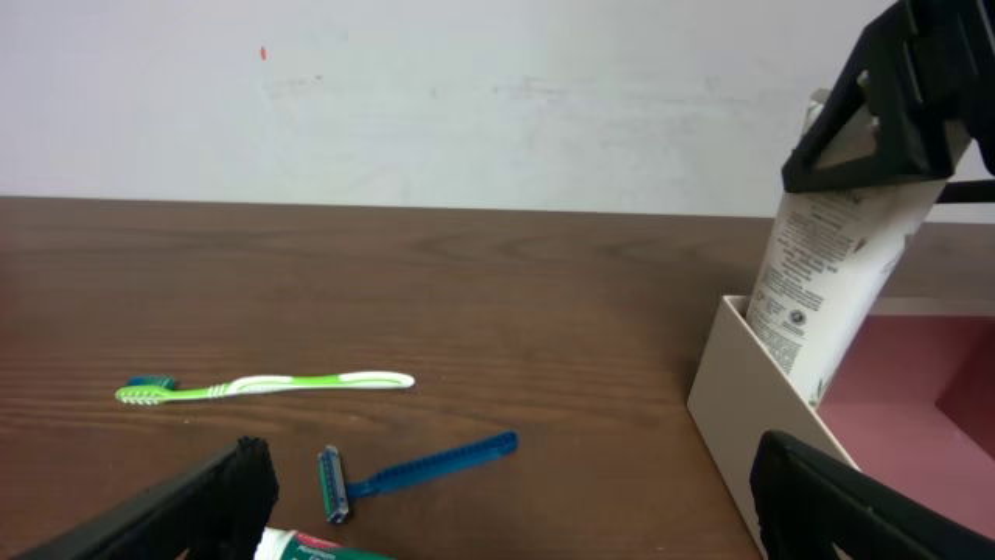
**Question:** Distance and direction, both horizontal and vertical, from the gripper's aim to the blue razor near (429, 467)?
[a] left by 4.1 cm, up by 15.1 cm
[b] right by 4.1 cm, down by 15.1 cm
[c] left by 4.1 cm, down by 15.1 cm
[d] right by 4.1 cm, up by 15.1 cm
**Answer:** [c]

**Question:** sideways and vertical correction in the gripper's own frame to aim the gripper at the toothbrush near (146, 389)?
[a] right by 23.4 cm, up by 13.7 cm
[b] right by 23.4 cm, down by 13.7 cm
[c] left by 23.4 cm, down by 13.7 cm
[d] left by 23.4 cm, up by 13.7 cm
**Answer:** [c]

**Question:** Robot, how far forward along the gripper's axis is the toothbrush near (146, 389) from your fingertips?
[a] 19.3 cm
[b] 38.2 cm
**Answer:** [a]

